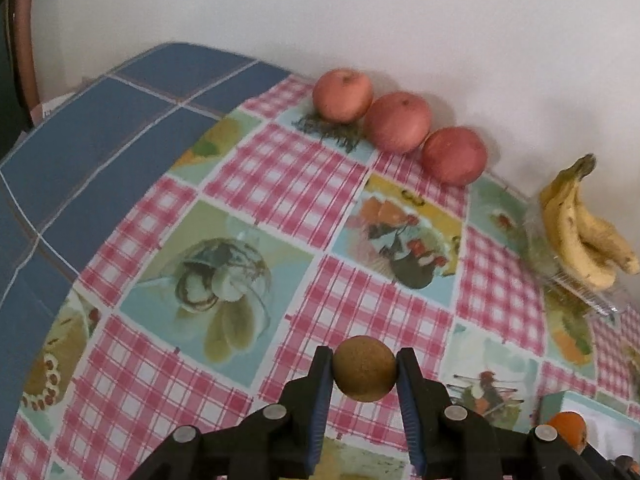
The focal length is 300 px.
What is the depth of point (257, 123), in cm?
28.4
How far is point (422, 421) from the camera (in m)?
0.074
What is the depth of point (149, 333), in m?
0.167
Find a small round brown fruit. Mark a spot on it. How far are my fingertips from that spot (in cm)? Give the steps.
Where the fingertips would meet: at (360, 354), depth ≈ 13.1 cm
Small round brown fruit: at (365, 365), depth ≈ 10.6 cm
Ahead = object depth - fingertip depth = 10.6 - 13.1 = -2.5 cm
Right of the fingertips ≈ 0.2 cm
Down from the fingertips ≈ -0.2 cm
Distance = √(ahead² + right² + down²) = √((-2.5)² + 0.2² + (-0.2)²) = 2.5 cm
